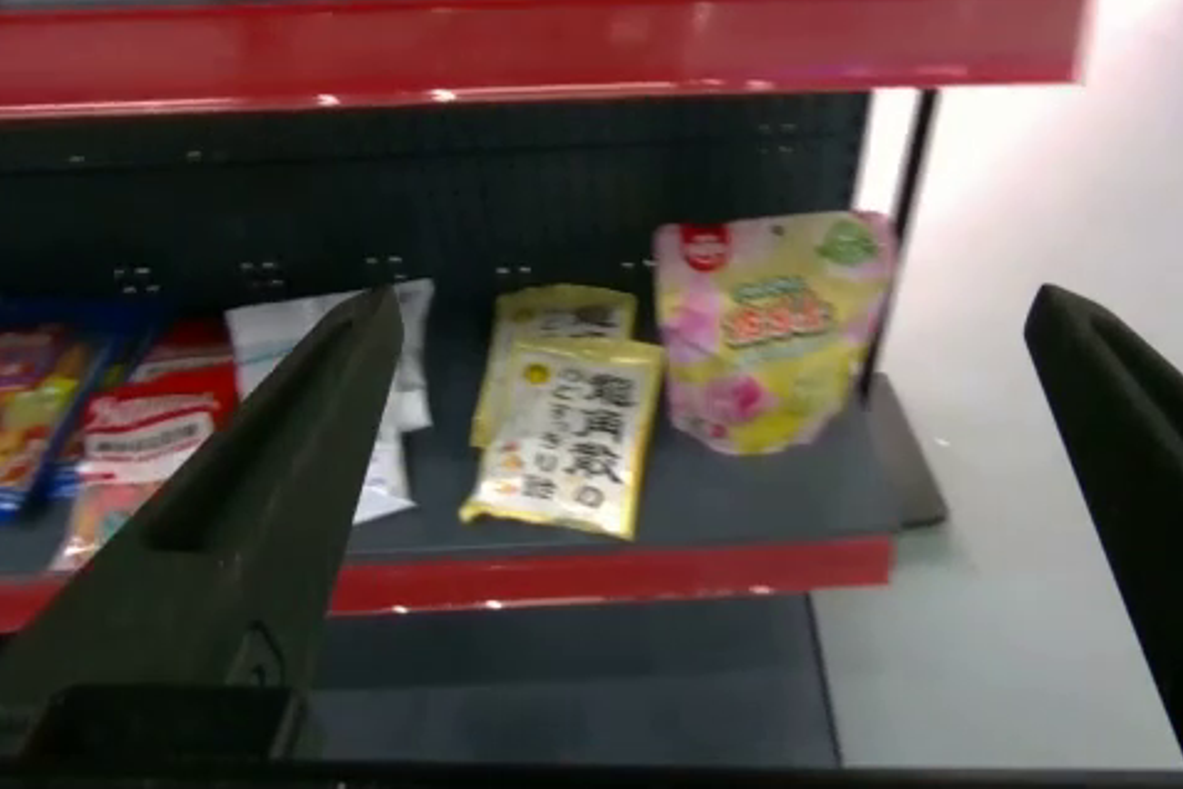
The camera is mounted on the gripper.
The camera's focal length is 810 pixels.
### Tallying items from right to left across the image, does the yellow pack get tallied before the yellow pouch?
yes

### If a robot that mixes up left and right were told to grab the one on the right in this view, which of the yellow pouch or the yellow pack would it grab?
the yellow pouch

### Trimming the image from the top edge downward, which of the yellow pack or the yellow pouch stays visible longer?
the yellow pouch

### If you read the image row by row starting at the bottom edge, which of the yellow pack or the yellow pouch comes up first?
the yellow pouch

